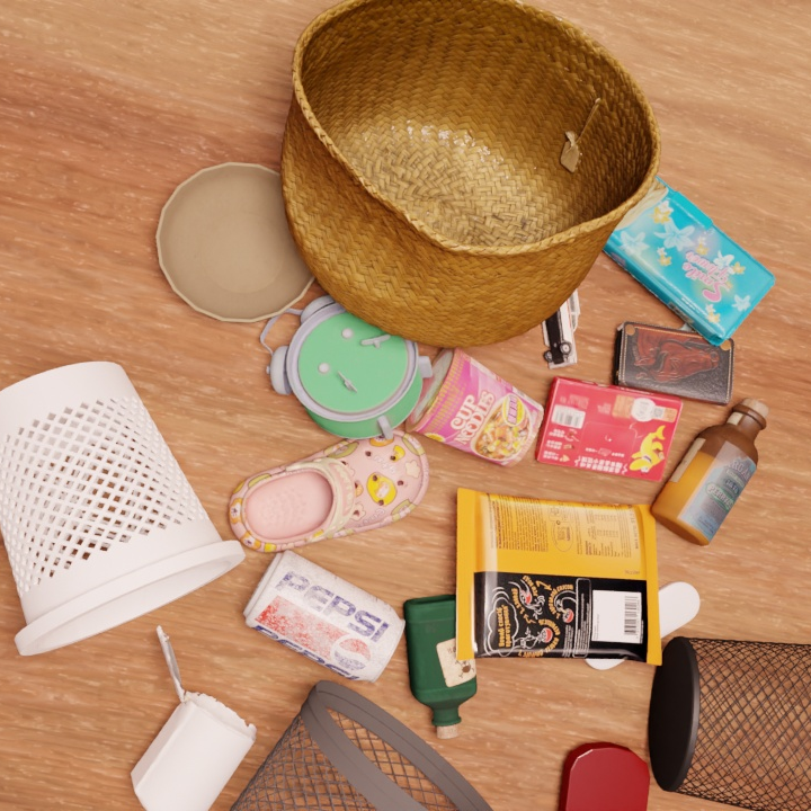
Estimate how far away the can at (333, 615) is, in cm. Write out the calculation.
Edges: (259, 582), (394, 654)
Actual size ≈ 14.3 cm
Apparent size = √((394 - 259)² + (654 - 582)²) = 153 px
Focal length ≈ 1030 px
Depth = focal length · actual size / apparent size = 1030 · 14.3 / 153 = 96.3 cm
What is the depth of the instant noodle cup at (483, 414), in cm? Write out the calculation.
Edges: (426, 386), (536, 437)
Actual size ≈ 11.7 cm
Apparent size = √((536 - 426)² + (437 - 386)²) = 121 px
Depth = focal length · actual size / apparent size = 1030 · 11.7 / 121 = 99.6 cm
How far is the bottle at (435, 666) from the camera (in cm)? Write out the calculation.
Edges: (435, 596), (448, 738)
Actual size ≈ 13.7 cm
Apparent size = √((448 - 435)² + (738 - 596)²) = 143 px
Depth = focal length · actual size / apparent size = 1030 · 13.7 / 143 = 98.7 cm
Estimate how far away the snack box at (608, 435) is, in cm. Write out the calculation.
Edges: (544, 419), (673, 440)
Actual size ≈ 13.1 cm
Apparent size = √((673 - 544)² + (440 - 419)²) = 131 px
Depth = focal length · actual size / apparent size = 1030 · 13.1 / 131 = 103.0 cm
